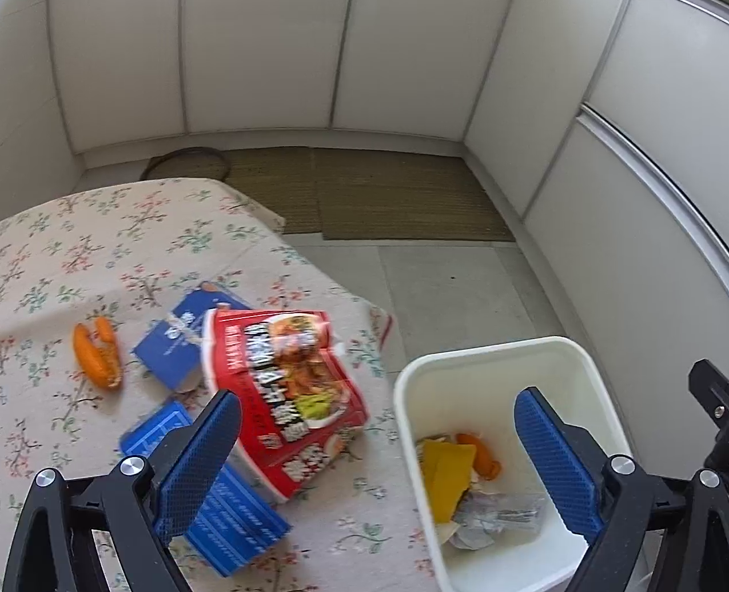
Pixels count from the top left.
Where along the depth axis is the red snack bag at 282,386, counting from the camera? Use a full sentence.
As far as I can tell, the red snack bag at 282,386 is 0.205 m from the camera.
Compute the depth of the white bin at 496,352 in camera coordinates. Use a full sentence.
The white bin at 496,352 has a depth from the camera of 0.302 m.
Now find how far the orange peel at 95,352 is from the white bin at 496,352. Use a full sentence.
The distance separating the white bin at 496,352 and the orange peel at 95,352 is roughly 0.348 m.
